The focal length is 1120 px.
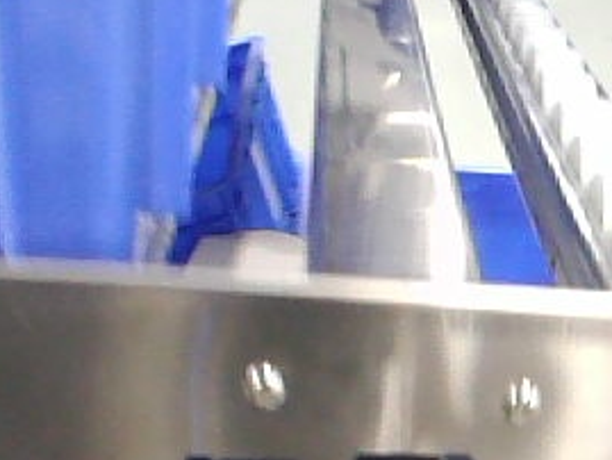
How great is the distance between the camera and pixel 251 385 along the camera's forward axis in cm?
24.5

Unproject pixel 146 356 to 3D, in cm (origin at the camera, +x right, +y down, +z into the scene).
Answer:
(-3.4, 2.7, 24.3)

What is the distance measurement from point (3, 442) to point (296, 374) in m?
0.067

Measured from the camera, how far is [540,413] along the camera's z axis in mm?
249

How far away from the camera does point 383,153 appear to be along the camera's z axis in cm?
34.0

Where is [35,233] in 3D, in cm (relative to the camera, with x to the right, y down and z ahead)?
(-6.0, 0.1, 25.1)

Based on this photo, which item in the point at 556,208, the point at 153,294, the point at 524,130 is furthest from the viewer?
the point at 524,130

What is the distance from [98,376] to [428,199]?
0.362 ft

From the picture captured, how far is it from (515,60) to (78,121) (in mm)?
296

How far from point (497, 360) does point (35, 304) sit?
0.100 meters

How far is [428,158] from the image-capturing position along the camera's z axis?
0.340 m

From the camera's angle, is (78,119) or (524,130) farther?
(524,130)

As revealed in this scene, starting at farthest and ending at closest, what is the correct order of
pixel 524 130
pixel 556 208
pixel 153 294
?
1. pixel 524 130
2. pixel 556 208
3. pixel 153 294

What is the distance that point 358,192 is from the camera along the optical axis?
313mm

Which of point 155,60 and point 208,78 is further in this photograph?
point 208,78

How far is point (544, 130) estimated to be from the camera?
394 mm

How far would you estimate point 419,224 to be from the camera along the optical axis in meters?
0.294

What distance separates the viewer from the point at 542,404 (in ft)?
0.813

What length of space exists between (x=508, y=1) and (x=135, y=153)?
1.163 feet

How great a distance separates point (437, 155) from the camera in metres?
0.346

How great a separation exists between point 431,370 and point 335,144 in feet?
0.398

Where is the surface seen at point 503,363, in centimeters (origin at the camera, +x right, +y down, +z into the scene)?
(4.3, 2.9, 24.5)

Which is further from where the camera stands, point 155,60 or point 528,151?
point 528,151
